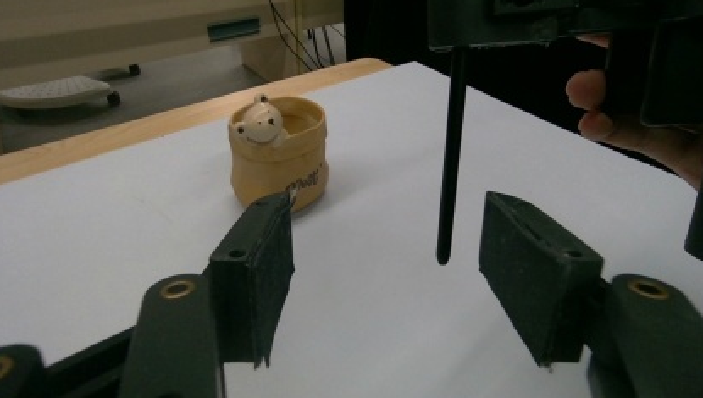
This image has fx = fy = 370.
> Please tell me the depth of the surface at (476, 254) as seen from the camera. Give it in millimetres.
293 mm.
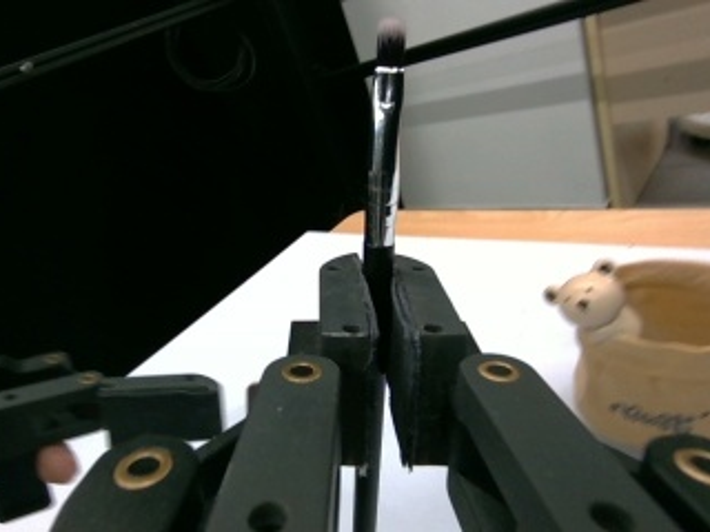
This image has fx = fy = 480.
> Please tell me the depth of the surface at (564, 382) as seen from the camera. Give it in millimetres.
308 mm.
